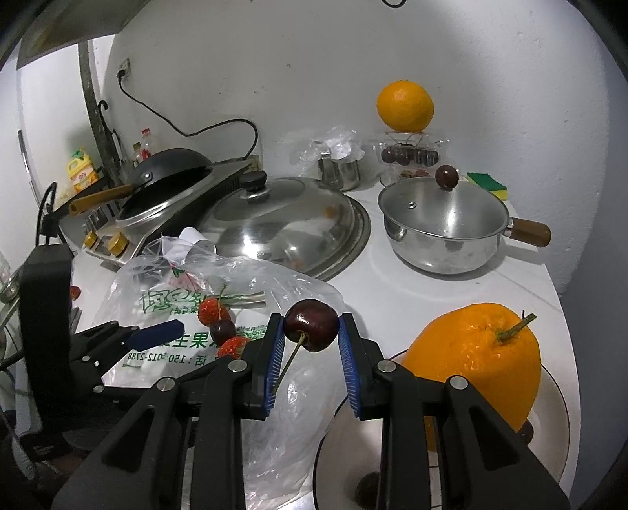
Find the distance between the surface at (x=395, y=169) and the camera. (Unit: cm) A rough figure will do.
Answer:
38 cm
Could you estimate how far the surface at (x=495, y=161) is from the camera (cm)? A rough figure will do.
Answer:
38 cm
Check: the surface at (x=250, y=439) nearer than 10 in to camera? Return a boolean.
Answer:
True
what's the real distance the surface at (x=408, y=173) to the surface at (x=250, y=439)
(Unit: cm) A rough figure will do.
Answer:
41 cm
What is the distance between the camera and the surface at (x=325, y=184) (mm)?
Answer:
380 mm
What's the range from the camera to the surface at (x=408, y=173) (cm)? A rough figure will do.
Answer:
36 cm
